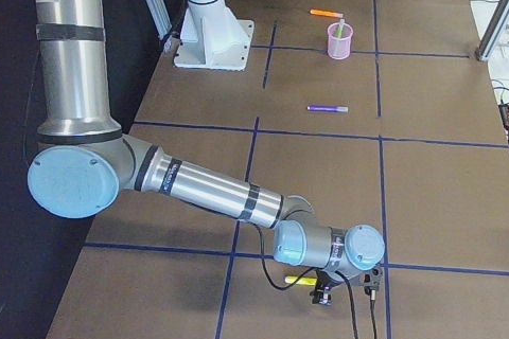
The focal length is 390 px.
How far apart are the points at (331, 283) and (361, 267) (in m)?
0.150
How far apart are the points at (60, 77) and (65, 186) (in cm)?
15.7
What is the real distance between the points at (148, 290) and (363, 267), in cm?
58.1
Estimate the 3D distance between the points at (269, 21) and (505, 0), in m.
0.846
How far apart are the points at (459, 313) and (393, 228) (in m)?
0.252
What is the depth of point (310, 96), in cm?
134.8
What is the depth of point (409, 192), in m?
1.129
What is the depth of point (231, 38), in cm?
143.8
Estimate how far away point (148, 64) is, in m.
1.560
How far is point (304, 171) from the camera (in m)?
1.169
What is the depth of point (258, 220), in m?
0.802
